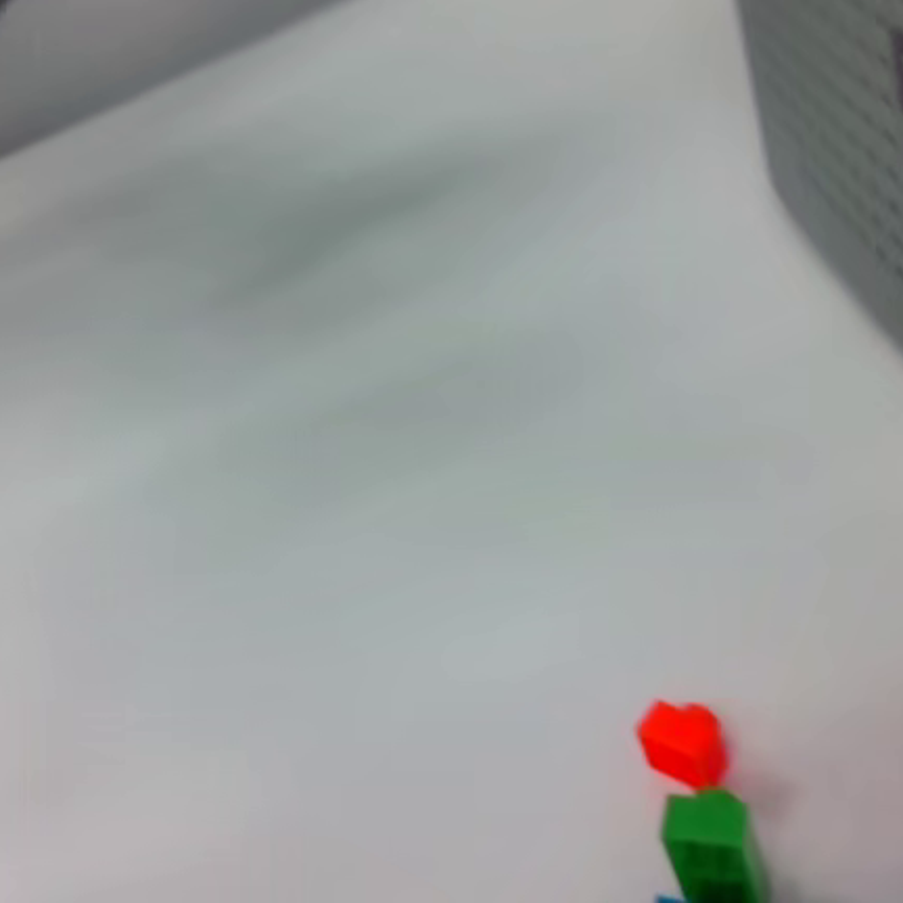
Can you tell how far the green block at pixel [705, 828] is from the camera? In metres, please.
I'd estimate 0.248 metres.

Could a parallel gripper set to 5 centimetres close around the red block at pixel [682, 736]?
Yes.

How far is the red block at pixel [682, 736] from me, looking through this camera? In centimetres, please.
Close to 28.1 centimetres.

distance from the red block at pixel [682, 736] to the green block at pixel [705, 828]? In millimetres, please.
Around 35 millimetres, point to point.

